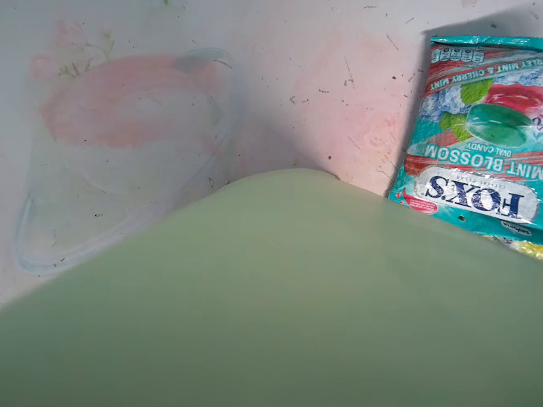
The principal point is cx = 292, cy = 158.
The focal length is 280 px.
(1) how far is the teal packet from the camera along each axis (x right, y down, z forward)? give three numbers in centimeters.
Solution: (17.9, -6.7, 22.0)
